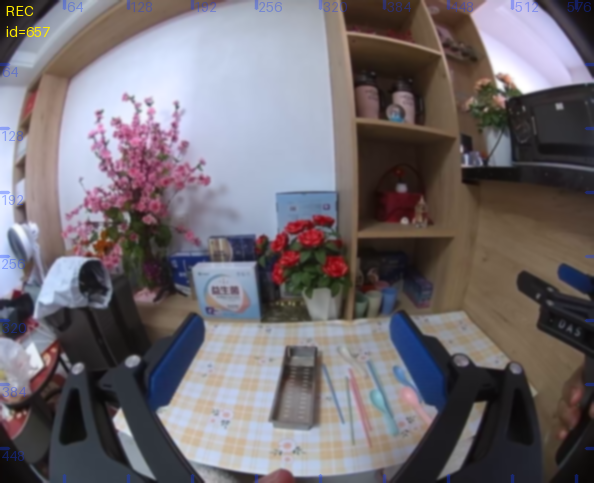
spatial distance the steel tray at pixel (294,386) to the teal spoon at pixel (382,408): 24.2 centimeters
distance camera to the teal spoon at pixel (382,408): 42.7 centimeters
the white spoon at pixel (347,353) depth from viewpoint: 64.7 centimeters
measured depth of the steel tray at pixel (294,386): 53.9 centimeters
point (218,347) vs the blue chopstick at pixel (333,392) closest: the blue chopstick at pixel (333,392)
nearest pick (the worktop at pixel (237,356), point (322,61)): the worktop at pixel (237,356)
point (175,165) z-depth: 101.4 centimeters
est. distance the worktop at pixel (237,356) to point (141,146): 96.9 centimeters
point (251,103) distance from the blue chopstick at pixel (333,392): 122.3 centimeters
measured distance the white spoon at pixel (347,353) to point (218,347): 42.9 centimeters
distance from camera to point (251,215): 110.7 centimeters
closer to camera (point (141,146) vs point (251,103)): point (141,146)
